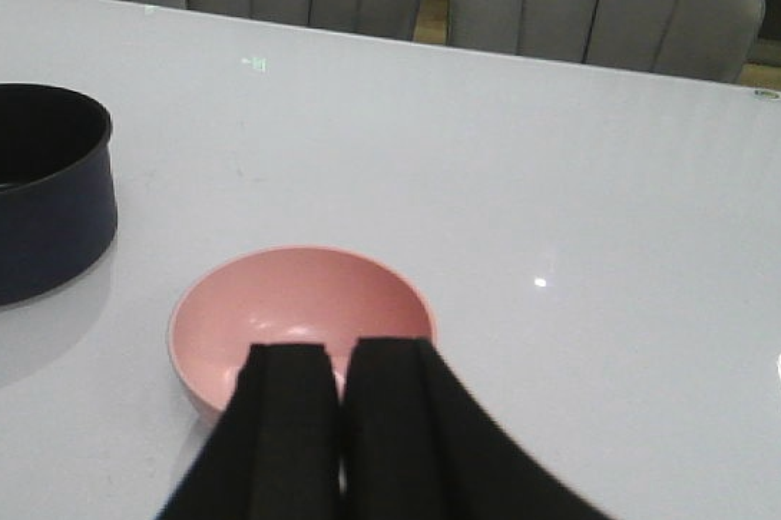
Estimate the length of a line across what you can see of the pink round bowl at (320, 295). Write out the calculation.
True span ≈ 13.5 cm
Opposite edges: (170, 355), (413, 288)
Span in the image = √((413 − 170)² + (355 − 288)²) = 252 px
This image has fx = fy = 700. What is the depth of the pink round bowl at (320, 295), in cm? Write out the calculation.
Distance = focal length × true span / span in the image = 700 × 13.5 / 252 = 37.5 cm
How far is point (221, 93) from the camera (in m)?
0.747
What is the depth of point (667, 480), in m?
0.354
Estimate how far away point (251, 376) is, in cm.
10.4
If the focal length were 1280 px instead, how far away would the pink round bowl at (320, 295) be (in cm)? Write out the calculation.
Distance = focal length × true span / span in the image = 1280 × 13.5 / 252 = 68.6 cm
